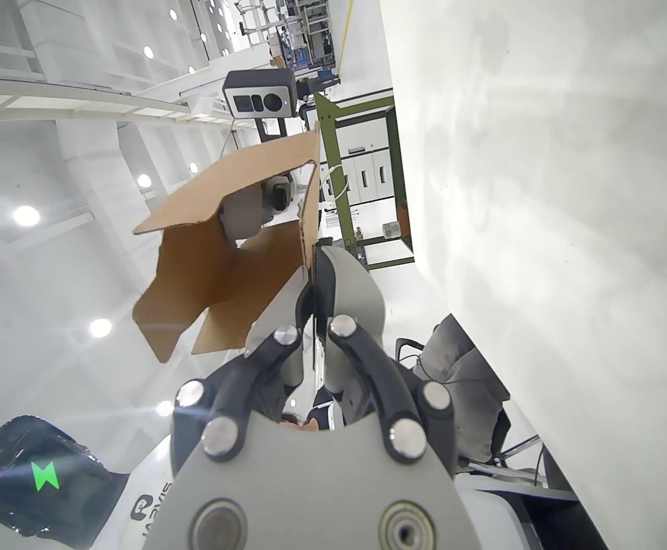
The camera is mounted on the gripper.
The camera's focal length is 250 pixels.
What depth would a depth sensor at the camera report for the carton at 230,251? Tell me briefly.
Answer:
From the lens, the carton at 230,251 is about 20.4 centimetres away.
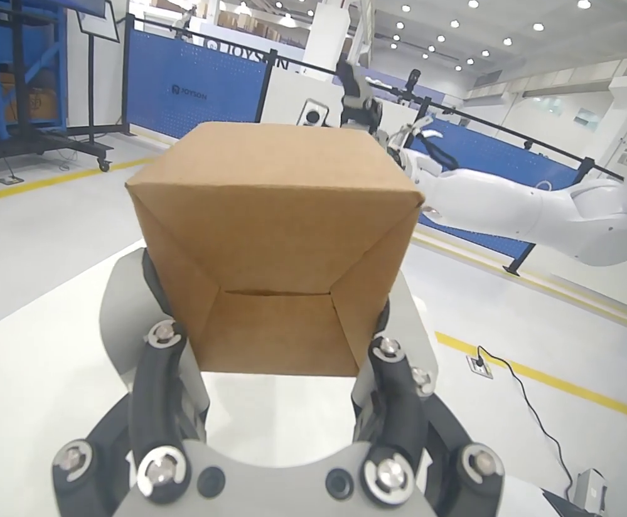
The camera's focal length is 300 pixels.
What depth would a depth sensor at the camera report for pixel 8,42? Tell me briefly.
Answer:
From the lens, pixel 8,42 is about 160.0 centimetres away.
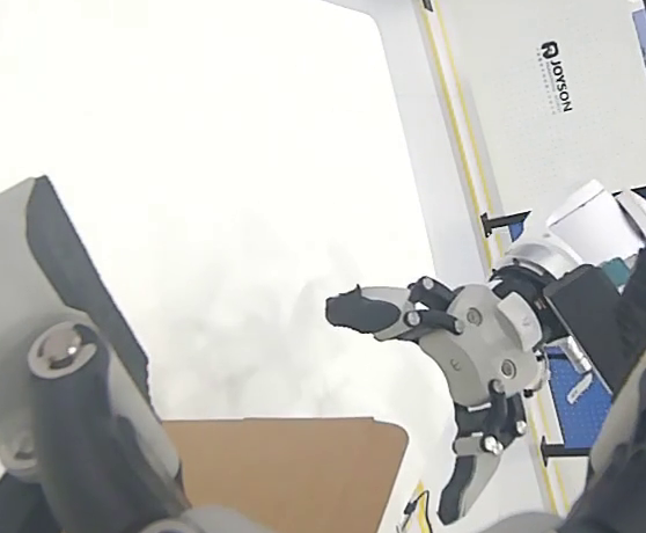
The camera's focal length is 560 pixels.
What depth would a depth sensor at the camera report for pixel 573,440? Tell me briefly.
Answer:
From the lens, pixel 573,440 is about 335.8 centimetres away.
